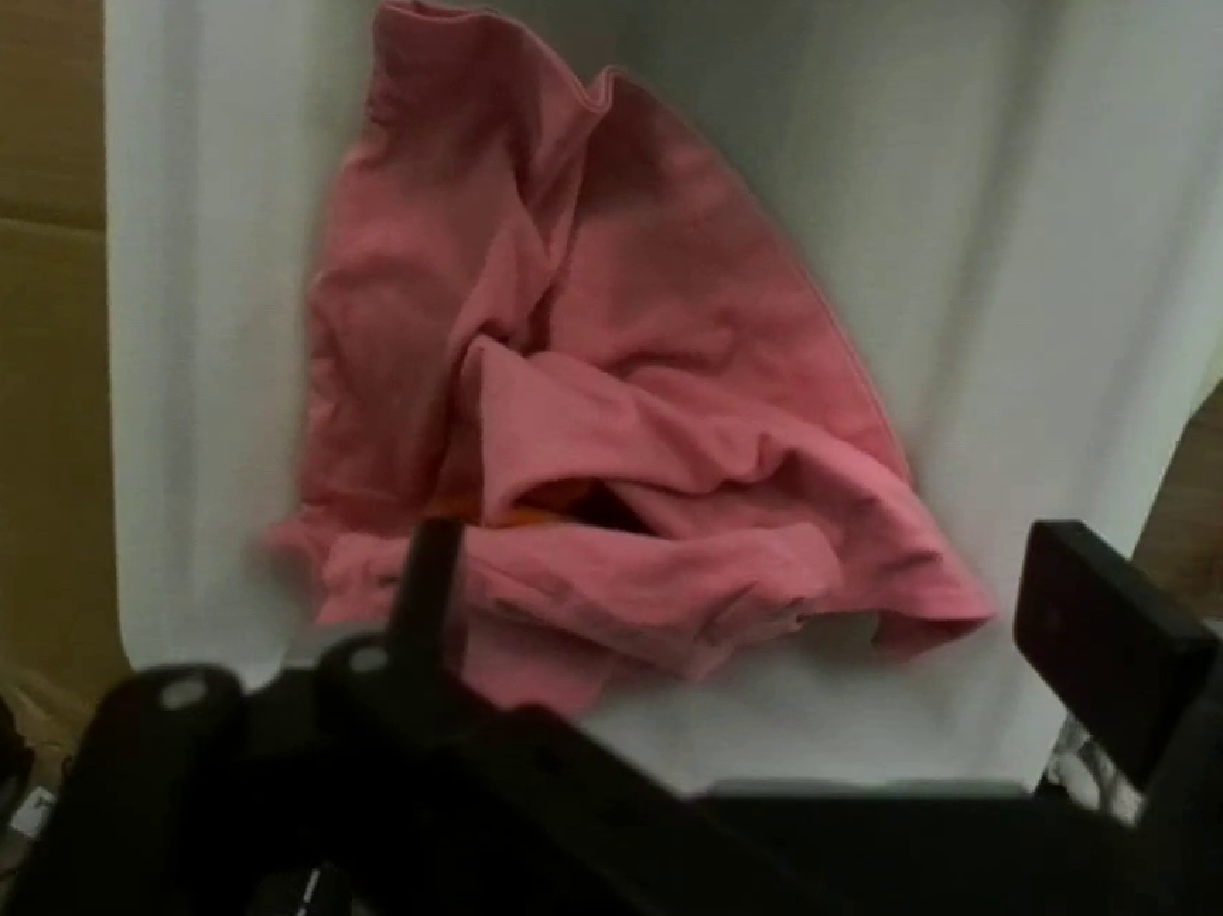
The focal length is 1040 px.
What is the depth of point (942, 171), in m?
0.326
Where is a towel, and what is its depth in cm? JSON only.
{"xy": [587, 380], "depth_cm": 29.6}
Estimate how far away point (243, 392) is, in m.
0.329
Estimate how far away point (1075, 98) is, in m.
0.313
